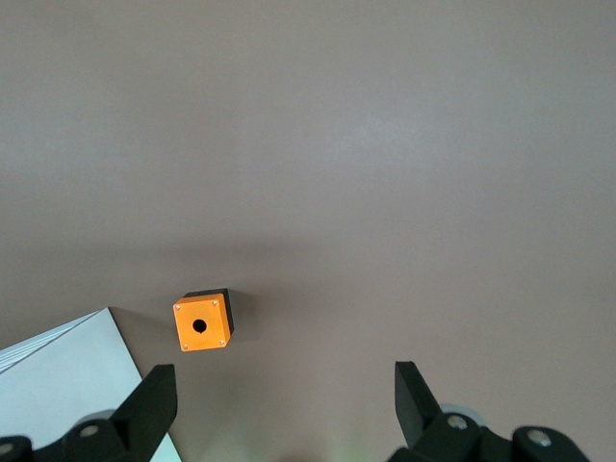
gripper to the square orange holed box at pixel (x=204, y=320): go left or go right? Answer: left
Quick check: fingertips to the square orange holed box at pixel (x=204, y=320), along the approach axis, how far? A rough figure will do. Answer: about 40 cm
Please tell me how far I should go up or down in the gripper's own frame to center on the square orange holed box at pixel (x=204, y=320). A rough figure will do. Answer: down 12 cm
